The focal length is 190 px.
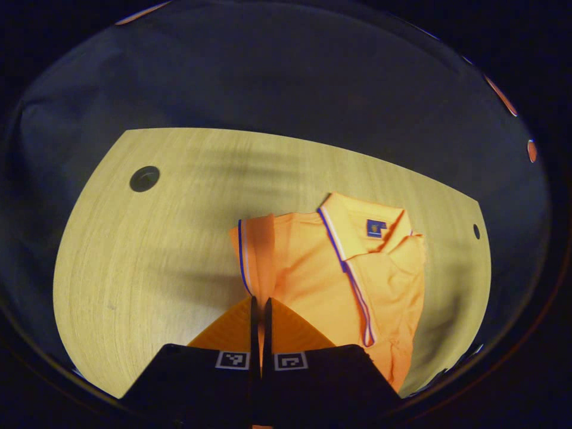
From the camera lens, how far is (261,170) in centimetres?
30.6

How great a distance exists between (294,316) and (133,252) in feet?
0.782

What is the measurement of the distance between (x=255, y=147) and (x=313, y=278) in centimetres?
27.0

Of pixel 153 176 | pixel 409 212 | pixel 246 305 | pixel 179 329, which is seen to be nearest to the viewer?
pixel 246 305

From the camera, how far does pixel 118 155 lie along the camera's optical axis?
0.883 feet

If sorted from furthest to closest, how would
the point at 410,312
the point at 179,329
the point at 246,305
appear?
the point at 410,312 > the point at 179,329 > the point at 246,305

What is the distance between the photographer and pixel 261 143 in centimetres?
33.7

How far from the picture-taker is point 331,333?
19.8 cm

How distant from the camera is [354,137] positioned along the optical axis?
0.337 meters

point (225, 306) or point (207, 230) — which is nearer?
point (225, 306)

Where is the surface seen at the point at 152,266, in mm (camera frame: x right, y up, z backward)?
(-176, -79, -199)

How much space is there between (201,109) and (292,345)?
1.320 feet

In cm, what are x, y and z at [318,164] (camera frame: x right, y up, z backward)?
(6.1, 10.4, -33.5)

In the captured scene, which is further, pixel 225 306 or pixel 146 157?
pixel 146 157

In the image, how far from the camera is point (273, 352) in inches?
2.71

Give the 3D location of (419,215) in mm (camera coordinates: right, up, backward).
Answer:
(283, 1, -329)

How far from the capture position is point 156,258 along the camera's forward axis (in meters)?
0.206

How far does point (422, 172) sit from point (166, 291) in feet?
1.961

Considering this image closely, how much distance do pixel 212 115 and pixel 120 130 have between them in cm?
26.0

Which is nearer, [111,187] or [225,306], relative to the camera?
[225,306]

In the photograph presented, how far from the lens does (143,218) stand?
22.7 centimetres

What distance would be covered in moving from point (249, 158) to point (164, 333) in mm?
338

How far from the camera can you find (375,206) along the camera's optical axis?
29.9 cm
